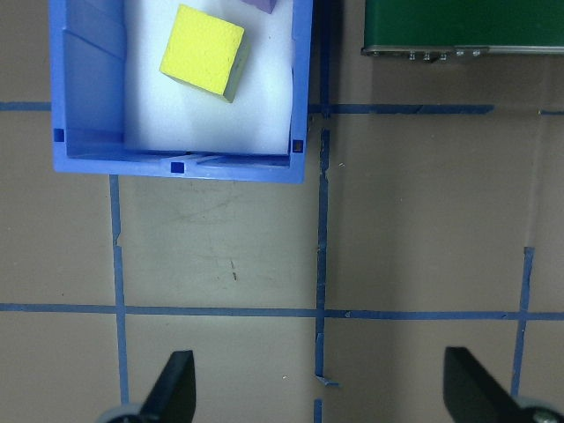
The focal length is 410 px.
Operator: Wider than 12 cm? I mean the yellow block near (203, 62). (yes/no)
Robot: No.
